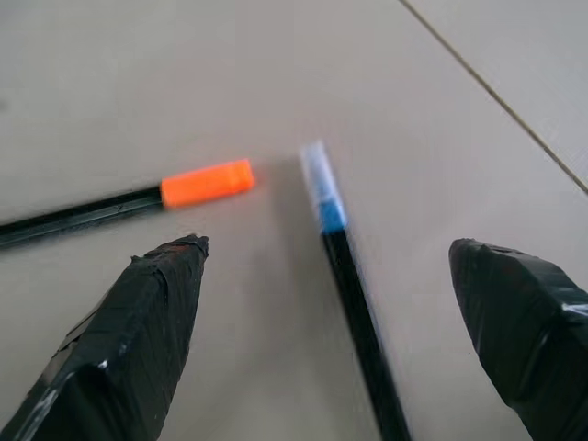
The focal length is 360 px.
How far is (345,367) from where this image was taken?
121 millimetres

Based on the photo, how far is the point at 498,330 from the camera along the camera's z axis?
76 millimetres

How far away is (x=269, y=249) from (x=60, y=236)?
3.32 inches

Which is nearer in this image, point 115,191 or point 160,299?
point 160,299

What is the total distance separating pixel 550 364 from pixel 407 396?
0.204ft

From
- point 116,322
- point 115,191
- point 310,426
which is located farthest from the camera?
point 115,191

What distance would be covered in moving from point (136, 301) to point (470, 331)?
0.249ft

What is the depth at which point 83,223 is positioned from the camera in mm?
145

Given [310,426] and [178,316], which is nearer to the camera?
[178,316]

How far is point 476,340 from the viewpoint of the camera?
8.4 centimetres

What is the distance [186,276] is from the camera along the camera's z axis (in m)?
0.083

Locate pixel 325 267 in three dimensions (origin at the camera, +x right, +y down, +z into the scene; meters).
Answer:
(0.014, 0.018, 0.135)

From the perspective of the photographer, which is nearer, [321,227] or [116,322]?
[116,322]

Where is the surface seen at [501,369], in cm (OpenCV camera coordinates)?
(4.4, 3.1, 7.4)

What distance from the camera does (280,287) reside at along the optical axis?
0.132 m

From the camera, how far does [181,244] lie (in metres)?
0.091

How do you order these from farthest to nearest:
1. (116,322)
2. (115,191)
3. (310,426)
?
(115,191)
(310,426)
(116,322)

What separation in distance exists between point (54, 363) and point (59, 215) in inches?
4.18

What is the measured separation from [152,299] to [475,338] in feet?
0.238

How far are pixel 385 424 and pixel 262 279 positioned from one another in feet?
0.205

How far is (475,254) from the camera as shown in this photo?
84 millimetres

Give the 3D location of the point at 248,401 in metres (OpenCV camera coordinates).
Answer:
(-0.013, 0.056, 0.113)

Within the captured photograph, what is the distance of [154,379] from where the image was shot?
67 millimetres
